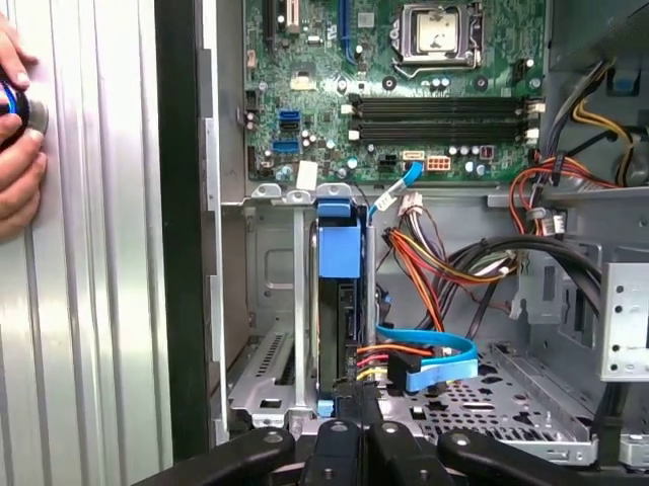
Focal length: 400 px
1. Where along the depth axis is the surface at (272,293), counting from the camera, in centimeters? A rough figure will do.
About 37 cm
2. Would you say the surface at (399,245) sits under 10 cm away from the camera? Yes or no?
No
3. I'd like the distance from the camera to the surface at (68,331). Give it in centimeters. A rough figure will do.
About 39 cm
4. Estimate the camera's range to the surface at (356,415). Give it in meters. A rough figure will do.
About 0.14 m
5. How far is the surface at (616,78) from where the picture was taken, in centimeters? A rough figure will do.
About 33 cm
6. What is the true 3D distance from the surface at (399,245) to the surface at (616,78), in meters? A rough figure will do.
About 0.24 m
